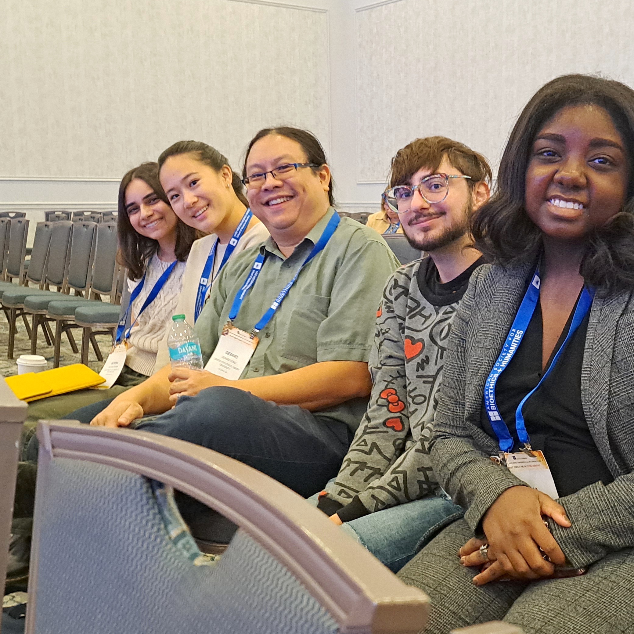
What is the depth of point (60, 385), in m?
2.74
